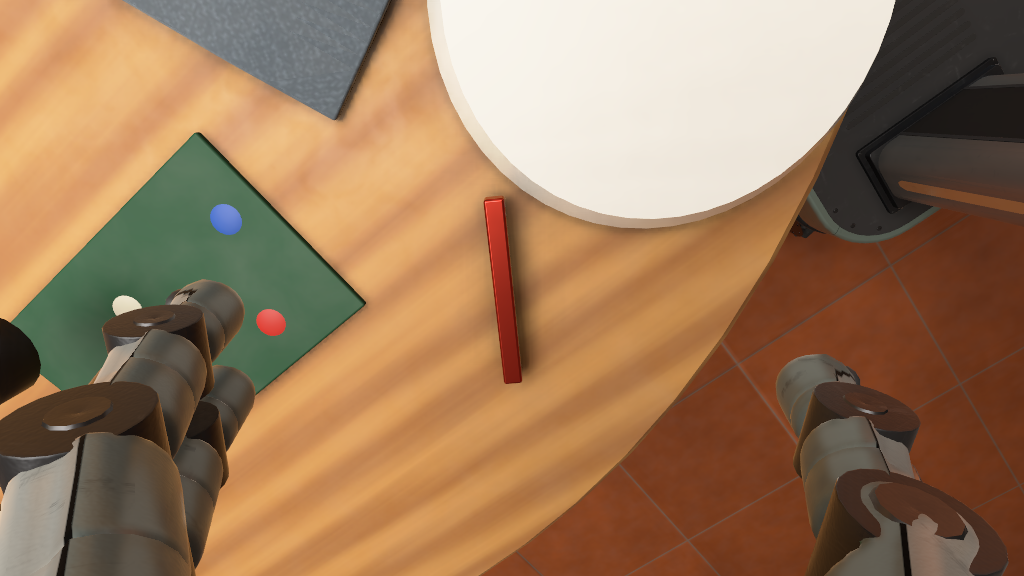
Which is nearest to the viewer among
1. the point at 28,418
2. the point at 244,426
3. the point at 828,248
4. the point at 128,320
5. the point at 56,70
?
the point at 28,418

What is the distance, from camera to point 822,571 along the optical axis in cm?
7.7

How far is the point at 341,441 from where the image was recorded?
42.0 cm

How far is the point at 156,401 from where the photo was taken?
0.070m

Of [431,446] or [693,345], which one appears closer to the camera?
[693,345]

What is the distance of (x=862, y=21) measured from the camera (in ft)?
0.957

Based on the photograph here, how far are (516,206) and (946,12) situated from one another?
843mm

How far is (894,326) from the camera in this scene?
1.200 meters

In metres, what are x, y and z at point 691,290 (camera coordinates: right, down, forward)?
(0.134, 0.002, 0.375)

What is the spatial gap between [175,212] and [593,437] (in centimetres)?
35.8

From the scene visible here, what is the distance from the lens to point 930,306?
3.881 feet

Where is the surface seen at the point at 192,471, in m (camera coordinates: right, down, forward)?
(-0.059, 0.034, 0.093)

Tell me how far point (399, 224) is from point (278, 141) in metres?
0.096

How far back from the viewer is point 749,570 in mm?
1460

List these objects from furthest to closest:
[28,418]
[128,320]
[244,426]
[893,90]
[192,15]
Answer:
1. [893,90]
2. [244,426]
3. [192,15]
4. [128,320]
5. [28,418]

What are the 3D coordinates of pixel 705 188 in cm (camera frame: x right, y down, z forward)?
(12.5, -6.4, 32.4)

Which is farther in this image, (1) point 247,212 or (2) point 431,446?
(2) point 431,446

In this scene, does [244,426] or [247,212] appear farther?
[244,426]

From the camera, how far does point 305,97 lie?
319 millimetres

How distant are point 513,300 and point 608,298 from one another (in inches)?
2.93

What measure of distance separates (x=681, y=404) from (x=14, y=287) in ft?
4.068

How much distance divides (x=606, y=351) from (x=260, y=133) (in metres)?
0.293

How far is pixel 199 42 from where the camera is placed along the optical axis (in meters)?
0.303
